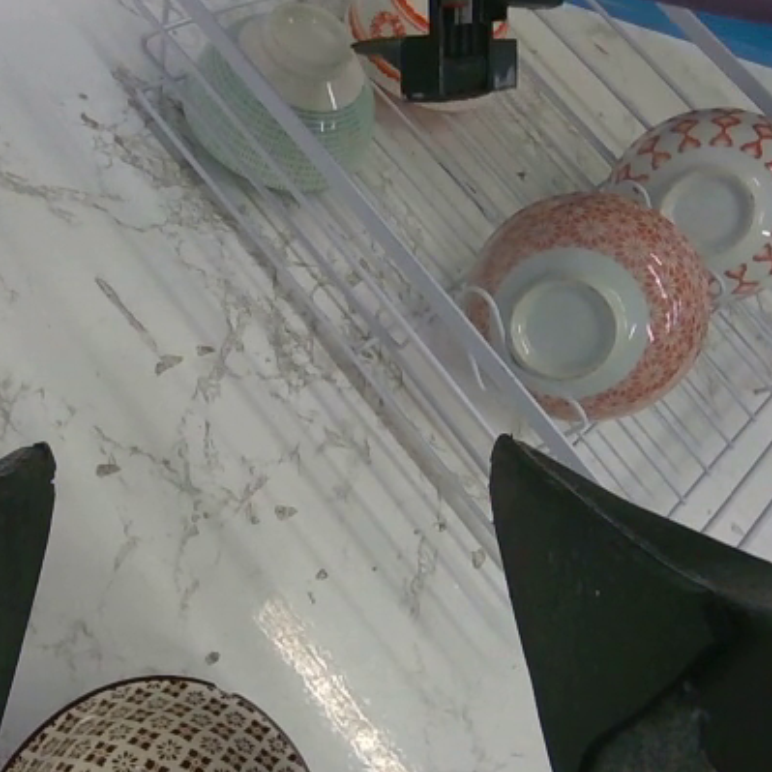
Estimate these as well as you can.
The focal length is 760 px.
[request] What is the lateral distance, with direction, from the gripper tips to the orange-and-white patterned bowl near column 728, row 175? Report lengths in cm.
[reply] 24.5 cm right
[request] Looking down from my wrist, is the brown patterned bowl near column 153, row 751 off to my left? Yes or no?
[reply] yes
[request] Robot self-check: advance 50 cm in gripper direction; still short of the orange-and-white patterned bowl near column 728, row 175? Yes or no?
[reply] no
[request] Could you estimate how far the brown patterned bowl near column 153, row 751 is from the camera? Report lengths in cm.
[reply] 28.2 cm
